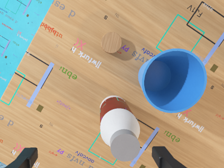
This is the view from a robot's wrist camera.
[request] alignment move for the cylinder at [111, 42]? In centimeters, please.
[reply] Centering the claw on the cylinder at [111, 42] means moving it 2.6 cm to the right and 9.5 cm up.
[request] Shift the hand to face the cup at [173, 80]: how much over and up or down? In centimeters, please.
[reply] Aligning the claw with the cup at [173, 80] in the end effector's frame takes 13.2 cm to the right and 3.4 cm up.
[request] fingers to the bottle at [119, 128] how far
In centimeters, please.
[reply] The bottle at [119, 128] is located 7.0 cm from the end effector's fingertips.
